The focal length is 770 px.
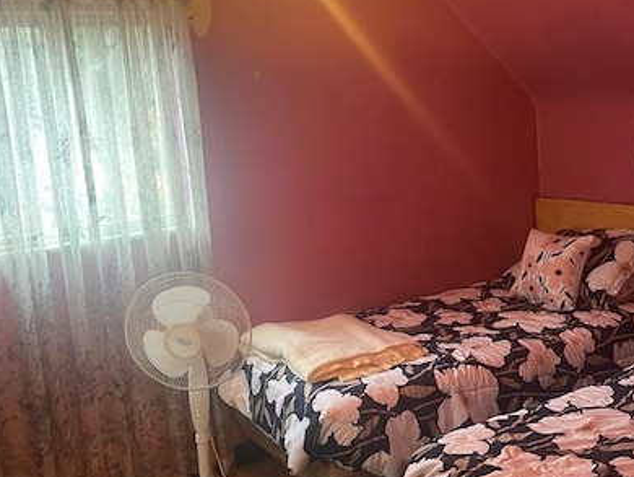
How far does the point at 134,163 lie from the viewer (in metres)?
3.20

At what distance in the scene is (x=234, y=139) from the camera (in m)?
3.46

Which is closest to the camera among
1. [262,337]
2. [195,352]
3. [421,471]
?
[421,471]

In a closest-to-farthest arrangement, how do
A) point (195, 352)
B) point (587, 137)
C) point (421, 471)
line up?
point (421, 471)
point (195, 352)
point (587, 137)

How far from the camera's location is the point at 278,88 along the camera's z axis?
3.55 meters

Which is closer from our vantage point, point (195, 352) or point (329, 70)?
point (195, 352)

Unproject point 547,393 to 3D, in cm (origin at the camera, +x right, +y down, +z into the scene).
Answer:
(91, 61, 302)

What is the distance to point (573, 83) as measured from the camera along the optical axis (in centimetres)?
393

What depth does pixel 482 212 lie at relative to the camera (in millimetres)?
4218

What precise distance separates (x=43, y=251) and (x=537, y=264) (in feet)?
7.23

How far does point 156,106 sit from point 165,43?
26 cm

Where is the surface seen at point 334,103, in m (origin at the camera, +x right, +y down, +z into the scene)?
(0.08, -0.65, 3.71)

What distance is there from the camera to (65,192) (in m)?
3.07

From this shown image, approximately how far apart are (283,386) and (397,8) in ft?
6.49

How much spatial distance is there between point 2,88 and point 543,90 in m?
2.72

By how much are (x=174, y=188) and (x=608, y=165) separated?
88.0 inches

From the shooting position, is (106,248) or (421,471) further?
(106,248)

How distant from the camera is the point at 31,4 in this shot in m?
2.96

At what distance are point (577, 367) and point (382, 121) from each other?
5.02 feet

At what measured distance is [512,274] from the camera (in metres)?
3.96

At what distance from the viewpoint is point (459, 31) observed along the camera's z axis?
400cm

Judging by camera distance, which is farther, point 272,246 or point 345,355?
point 272,246

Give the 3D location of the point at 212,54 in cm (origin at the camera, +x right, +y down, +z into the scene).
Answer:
(-45, -80, 336)
